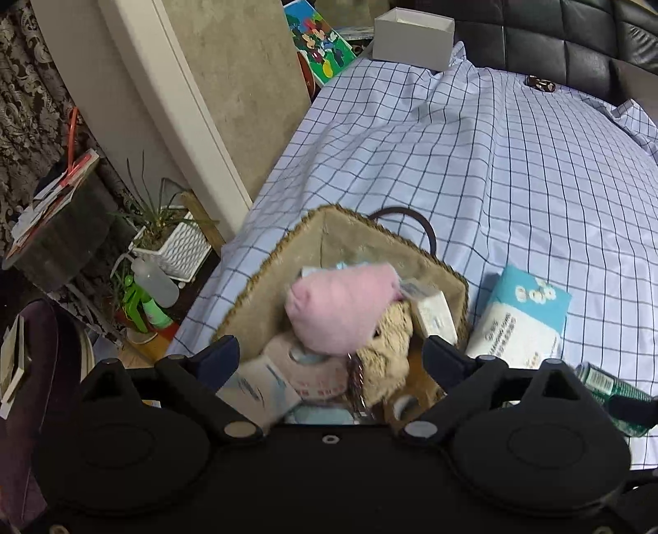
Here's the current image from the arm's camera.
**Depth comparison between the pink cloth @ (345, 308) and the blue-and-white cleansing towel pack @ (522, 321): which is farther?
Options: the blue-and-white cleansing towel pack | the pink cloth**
the blue-and-white cleansing towel pack

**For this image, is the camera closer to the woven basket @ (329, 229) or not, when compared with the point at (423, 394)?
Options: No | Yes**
No

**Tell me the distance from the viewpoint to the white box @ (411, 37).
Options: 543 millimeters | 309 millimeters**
543 millimeters

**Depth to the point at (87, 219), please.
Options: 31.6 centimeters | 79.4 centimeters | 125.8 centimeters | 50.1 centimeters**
50.1 centimeters

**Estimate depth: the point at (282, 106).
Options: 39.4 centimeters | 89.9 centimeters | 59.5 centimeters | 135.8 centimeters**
59.5 centimeters

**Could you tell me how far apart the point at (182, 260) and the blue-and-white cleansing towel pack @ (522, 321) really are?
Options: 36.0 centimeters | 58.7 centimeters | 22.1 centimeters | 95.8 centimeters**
58.7 centimeters

